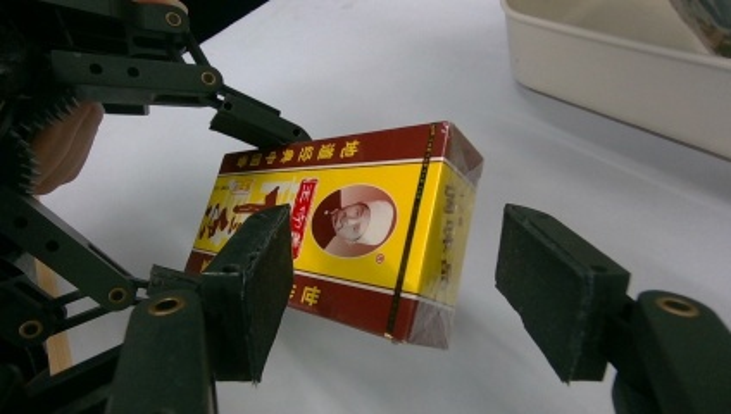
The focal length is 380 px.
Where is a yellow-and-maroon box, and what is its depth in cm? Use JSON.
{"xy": [376, 187], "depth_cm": 10.4}
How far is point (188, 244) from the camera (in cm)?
22.5
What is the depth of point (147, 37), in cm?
12.6
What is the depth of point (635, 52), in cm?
15.1
